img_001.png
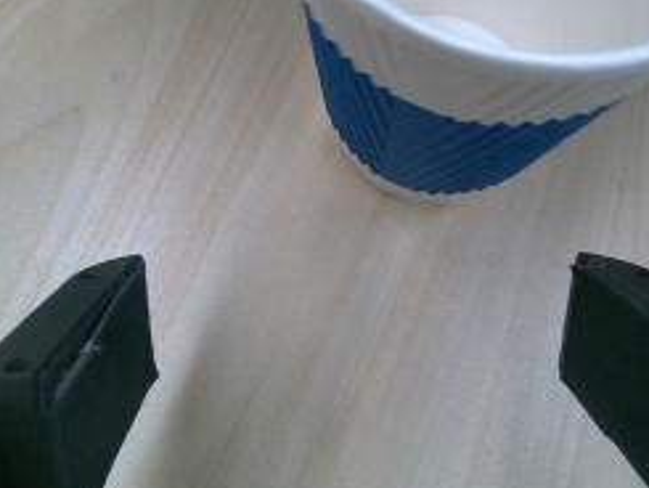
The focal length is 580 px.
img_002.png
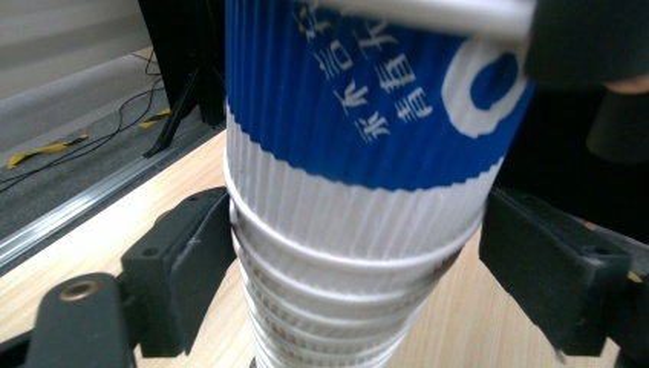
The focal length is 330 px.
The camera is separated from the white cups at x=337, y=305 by 0.081 m.
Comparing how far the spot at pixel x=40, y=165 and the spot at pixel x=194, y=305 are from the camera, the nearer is the spot at pixel x=194, y=305.
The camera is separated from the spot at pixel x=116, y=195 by 1.253 m.
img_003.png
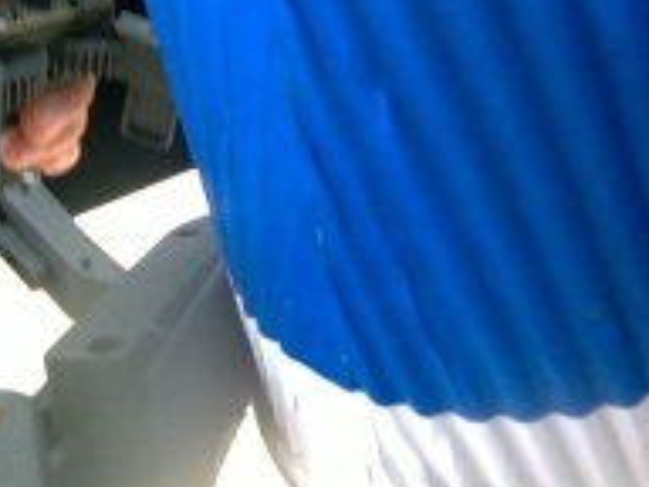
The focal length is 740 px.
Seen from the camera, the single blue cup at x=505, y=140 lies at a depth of 0.050 m.
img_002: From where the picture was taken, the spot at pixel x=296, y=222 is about 0.069 m away.
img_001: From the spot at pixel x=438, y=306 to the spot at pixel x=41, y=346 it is 0.107 m.
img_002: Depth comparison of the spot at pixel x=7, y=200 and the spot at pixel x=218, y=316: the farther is the spot at pixel x=7, y=200.
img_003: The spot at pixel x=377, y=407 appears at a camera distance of 0.064 m.
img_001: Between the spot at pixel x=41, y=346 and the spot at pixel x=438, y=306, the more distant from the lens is the spot at pixel x=438, y=306.
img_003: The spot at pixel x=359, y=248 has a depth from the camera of 0.057 m.
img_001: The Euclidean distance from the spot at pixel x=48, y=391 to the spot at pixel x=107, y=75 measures 0.116 m.
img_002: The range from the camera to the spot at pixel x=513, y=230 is 0.082 m.
